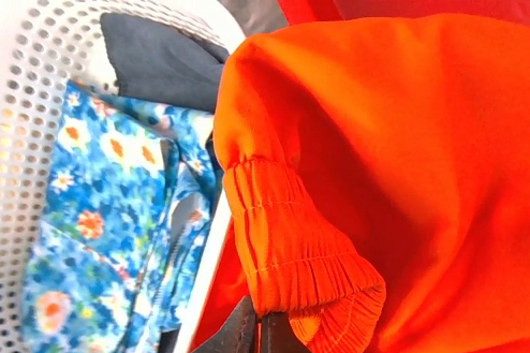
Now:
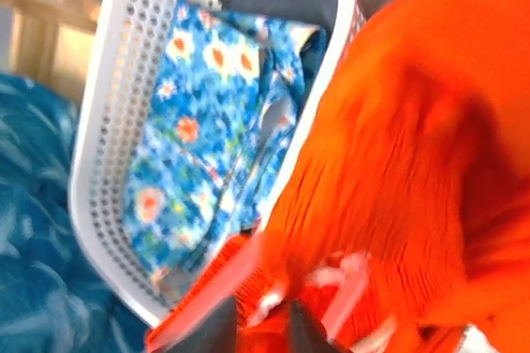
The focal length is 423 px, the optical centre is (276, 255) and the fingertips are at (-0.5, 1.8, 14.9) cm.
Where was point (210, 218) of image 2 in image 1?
[125, 322]
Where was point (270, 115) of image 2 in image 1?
[180, 211]
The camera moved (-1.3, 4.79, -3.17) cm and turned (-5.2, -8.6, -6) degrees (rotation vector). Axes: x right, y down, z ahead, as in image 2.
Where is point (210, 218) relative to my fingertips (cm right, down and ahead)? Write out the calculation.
In image 1: (125, 322)
Lens distortion: small
With the camera's turn undone = (125, 322) rotated by (5.2, 8.6, 6) degrees = (190, 269)
Shift in y = 269 - 218 = 51 px
Pixels from centre = 269 - 255 = 14 px
Depth = (focal length × move down - pixels from centre × move ahead) / shift = (423 × 4.79 - 14 × (-3.17)) / 51 = (2026.17 - (-44.38)) / 51 = 2070.55 / 51 = 40.6 cm
Right of the camera = (x - centre x) × depth / focal length = (210 - 276) × 40.6 / 423 = -6.3 cm
Down from the camera = (y - centre y) × depth / focal length = (218 - 255) × 40.6 / 423 = -3.6 cm
Offset = (right, down, depth) - fingertips = (-6.3, -3.6, 40.6) - (-0.5, 1.8, 14.9) = (-5.8, -5.4, 25.7) cm
Would the fingertips close on that exact spot? no
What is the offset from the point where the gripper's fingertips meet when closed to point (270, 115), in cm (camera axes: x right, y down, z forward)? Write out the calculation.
In image 1: (180, 211)
Lens distortion: small
With the camera's turn undone = (180, 211) rotated by (5.2, 8.6, 6) degrees = (251, 167)
Shift in y = 167 - 115 = 52 px
Pixels from centre = 167 - 255 = -88 px
Depth = (focal length × move down - pixels from centre × move ahead) / shift = (423 × 4.79 - (-88) × (-3.17)) / 52 = (2026.17 - 278.96) / 52 = 1747.21 / 52 = 33.6 cm
Right of the camera = (x - centre x) × depth / focal length = (270 - 276) × 33.6 / 423 = -0.5 cm
Down from the camera = (y - centre y) × depth / focal length = (115 - 255) × 33.6 / 423 = -11.1 cm
Offset = (right, down, depth) - fingertips = (-0.5, -11.1, 33.6) - (-0.5, 1.8, 14.9) = (0.0, -12.9, 18.7) cm
Would the fingertips close on that exact spot? no
